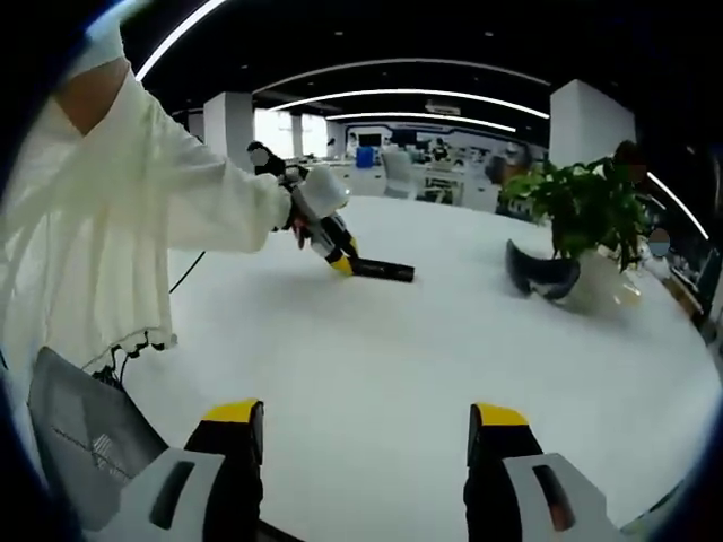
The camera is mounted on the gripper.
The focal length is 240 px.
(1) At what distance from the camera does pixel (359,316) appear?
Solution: It's roughly 34.4 cm from the lens.
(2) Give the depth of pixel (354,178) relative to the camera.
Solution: Around 254.2 cm.
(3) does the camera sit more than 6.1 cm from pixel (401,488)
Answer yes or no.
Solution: yes
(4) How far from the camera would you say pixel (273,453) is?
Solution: 17.2 cm from the camera.
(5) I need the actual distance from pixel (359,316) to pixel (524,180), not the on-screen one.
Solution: My estimate is 50.4 cm.
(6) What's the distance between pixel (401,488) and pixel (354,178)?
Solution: About 280.7 cm, straight-line.
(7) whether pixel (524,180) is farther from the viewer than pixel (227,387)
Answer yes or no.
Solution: yes
